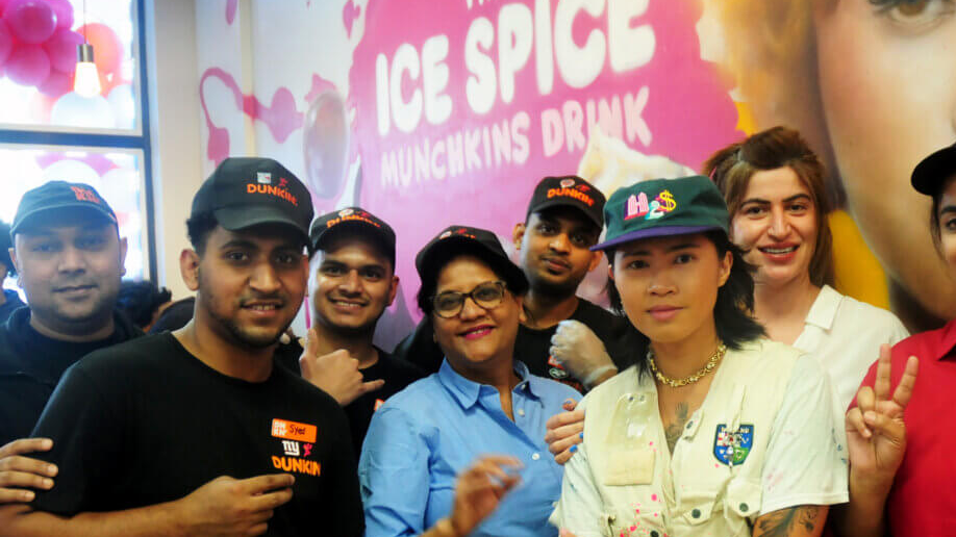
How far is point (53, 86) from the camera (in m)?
6.410
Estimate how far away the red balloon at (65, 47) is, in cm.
636.7
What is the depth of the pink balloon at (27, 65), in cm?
617.6
